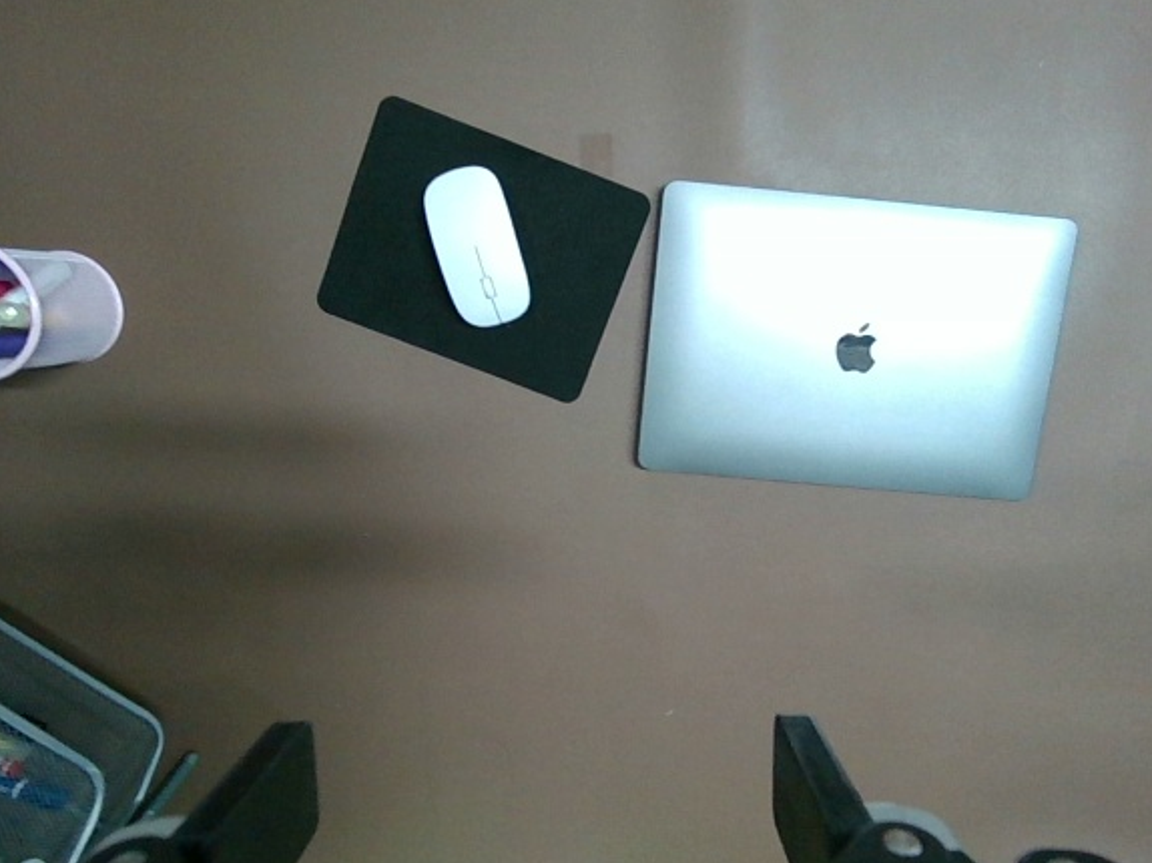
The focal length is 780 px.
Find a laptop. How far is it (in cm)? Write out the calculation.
Pixel: (843, 342)
Edge pixels: (651, 324), (1053, 364)
Apparent size = sqrt((1053 - 651)**2 + (364 - 324)**2) = 404 px
True size ~ 30.0 cm
Depth = focal length * true size / apparent size = 780 * 30.0 / 404 = 57.9 cm
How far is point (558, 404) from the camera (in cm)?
58.5
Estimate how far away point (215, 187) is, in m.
0.56
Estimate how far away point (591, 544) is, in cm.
60.4
